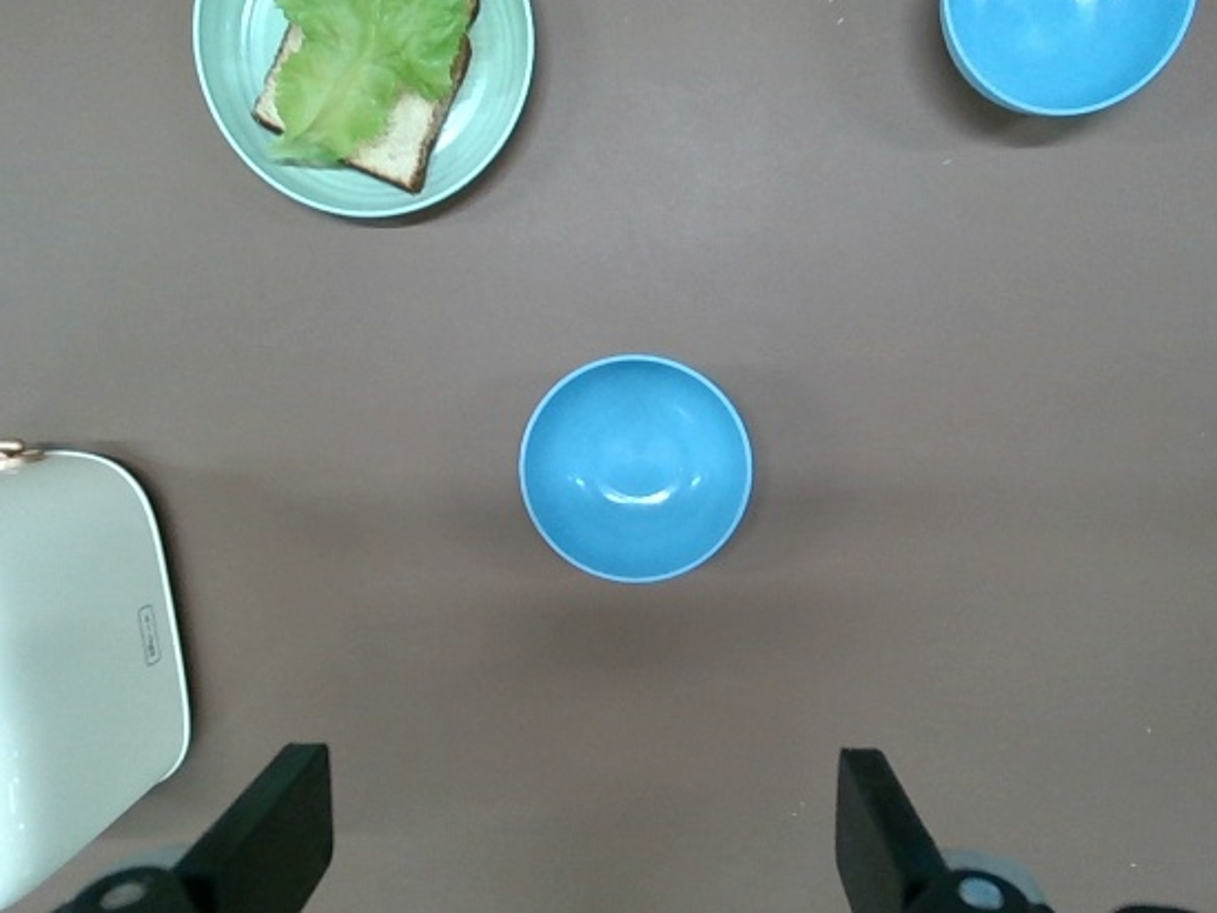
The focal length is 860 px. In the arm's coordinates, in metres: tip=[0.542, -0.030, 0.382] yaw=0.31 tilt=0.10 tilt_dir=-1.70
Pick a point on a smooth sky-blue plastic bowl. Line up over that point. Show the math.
Smooth sky-blue plastic bowl: pixel (632, 459)
Where the gripper would land: (652, 434)
Error right in the image ~ -0.012 m
Error up in the image ~ -0.016 m
Image right, in the arm's axes = (cos(yaw), sin(yaw)) = (cos(0.31), sin(0.31)) = (0.952, 0.305)
Image up, in the arm's axes = (-sin(yaw), cos(yaw)) = (-0.305, 0.952)
Move = error right * image right + error up * image up = -0.012 * (0.952, 0.305) + (-0.016) * (-0.305, 0.952) = (-0.007, -0.019) m
New position = tip + move = (0.542, -0.030) + (-0.007, -0.019) = (0.535, -0.049) m
Length of the move = sqrt((-0.007)**2 + (-0.019)**2) = 0.02025 m
Lined up before the move (within 0.02 m)? 0.02025 >= 0.02, so no
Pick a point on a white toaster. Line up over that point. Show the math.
White toaster: pixel (56, 714)
Where the gripper would land: (652, 434)
Error right in the image ~ -0.318 m
Error up in the image ~ -0.129 m
Image right, in the arm's axes = (cos(yaw), sin(yaw)) = (cos(0.31), sin(0.31)) = (0.952, 0.305)
Image up, in the arm's axes = (-sin(yaw), cos(yaw)) = (-0.305, 0.952)
Move = error right * image right + error up * image up = -0.318 * (0.952, 0.305) + (-0.129) * (-0.305, 0.952) = (-0.263, -0.220) m
New position = tip + move = (0.542, -0.030) + (-0.263, -0.220) = (0.279, -0.250) m
Length of the move = sqrt((-0.263)**2 + (-0.220)**2) = 0.343 m
Lined up before the move (within 0.02 m)? 0.343 >= 0.02, so no
